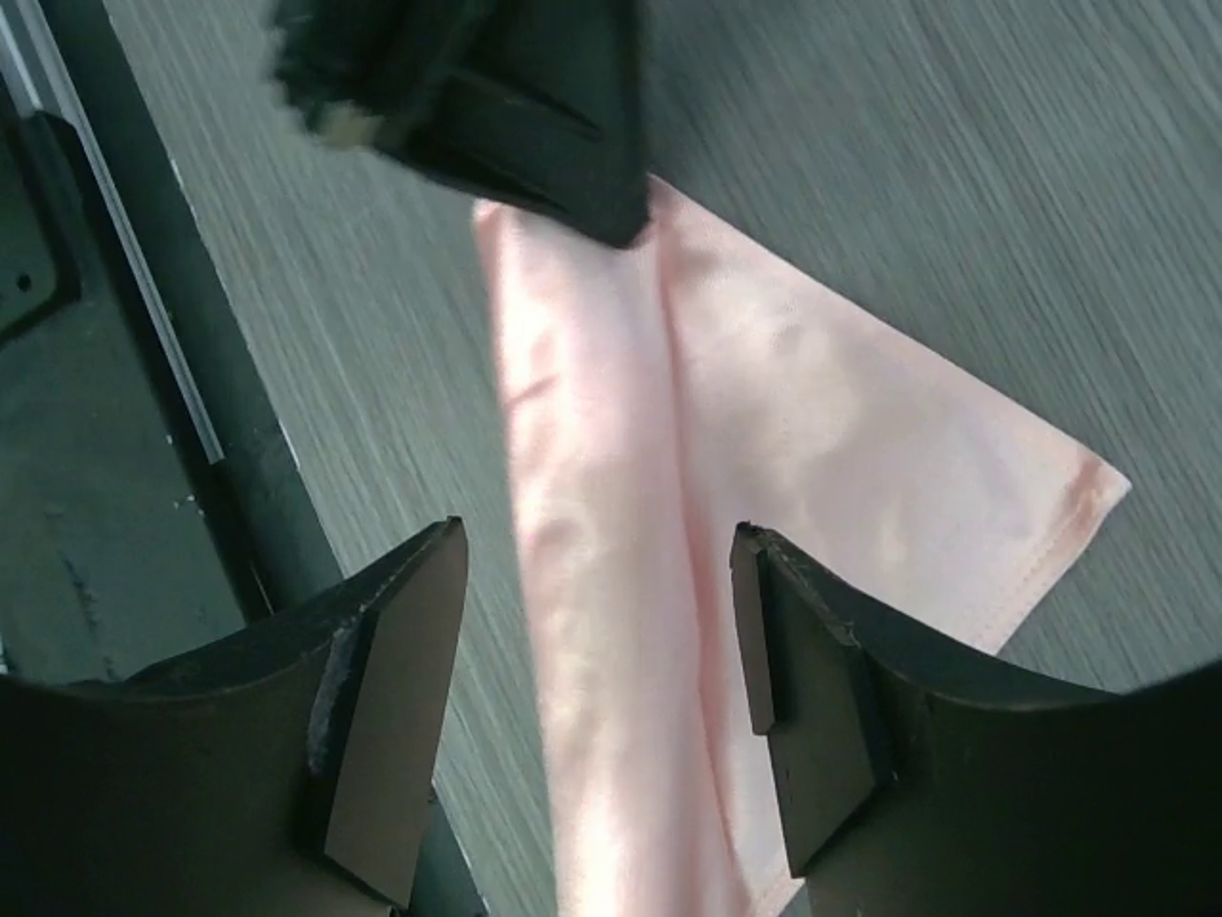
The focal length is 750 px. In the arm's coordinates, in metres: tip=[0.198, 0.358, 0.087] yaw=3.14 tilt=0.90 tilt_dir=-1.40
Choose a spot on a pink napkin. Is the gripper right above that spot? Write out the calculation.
Pink napkin: at (694, 390)
Where the gripper would land: (648, 525)
Error right in the picture: about 0.011 m
Error up in the picture: about 0.039 m
Picture right, in the arm's axes = (cos(yaw), sin(yaw)) = (cos(3.14), sin(3.14)) = (-1.000, 0.002)
Picture up, in the arm's axes = (-sin(yaw), cos(yaw)) = (-0.002, -1.000)
Move = error right * picture right + error up * picture up = 0.011 * (-1.000, 0.002) + 0.039 * (-0.002, -1.000) = (-0.011, -0.039) m
Goal = tip + move = (0.198, 0.358) + (-0.011, -0.039) = (0.187, 0.319) m
Length of the move = sqrt((-0.011)^2 + (-0.039)^2) = 0.041 m
Lined up (within 0.02 m)? 0.041 >= 0.02, so no
